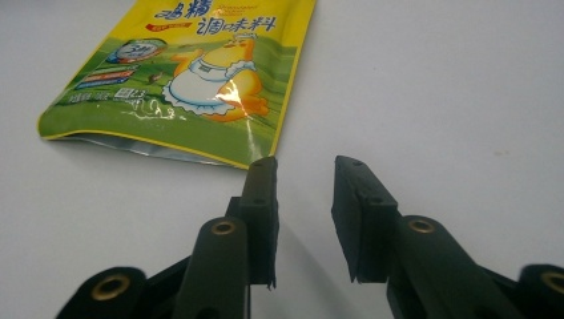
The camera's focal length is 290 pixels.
farther target (the spot at pixel [264, 263], the spot at pixel [182, 173]) = The spot at pixel [182, 173]
depth to the yellow-and-green pouch seen at [193, 73] = 168 mm
range to the spot at pixel [197, 103] = 157 mm
